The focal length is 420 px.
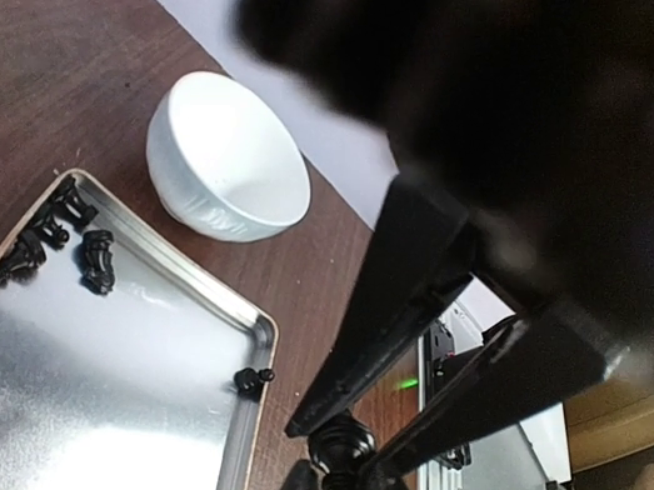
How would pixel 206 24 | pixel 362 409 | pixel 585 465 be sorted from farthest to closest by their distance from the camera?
1. pixel 585 465
2. pixel 206 24
3. pixel 362 409

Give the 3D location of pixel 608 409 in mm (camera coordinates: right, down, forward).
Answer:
(1971, 1142, 2341)

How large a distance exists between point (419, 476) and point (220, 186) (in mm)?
318

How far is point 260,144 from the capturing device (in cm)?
30.5

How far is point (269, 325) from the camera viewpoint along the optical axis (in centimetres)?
27.7

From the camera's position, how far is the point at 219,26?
0.413 m

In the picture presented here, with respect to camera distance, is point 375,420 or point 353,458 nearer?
point 353,458

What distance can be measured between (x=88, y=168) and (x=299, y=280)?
0.192 metres

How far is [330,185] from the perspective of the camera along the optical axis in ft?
1.595

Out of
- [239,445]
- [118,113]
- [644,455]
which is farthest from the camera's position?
[644,455]

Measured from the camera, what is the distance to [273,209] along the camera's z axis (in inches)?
11.21

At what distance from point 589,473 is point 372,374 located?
349.5 cm

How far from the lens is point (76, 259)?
0.200m

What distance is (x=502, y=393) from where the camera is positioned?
0.262ft

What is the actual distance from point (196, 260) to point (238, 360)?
7.1 cm

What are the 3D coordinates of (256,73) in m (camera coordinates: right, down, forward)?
(-0.079, -0.192, 0.441)

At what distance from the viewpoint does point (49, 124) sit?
0.213 m

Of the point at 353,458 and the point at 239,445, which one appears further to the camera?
the point at 239,445

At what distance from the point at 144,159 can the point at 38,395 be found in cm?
17.3

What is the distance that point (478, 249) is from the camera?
4.63 inches

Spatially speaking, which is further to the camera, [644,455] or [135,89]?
[644,455]

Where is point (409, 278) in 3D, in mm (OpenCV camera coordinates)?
(18, 7, 91)

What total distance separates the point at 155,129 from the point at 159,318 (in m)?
0.107
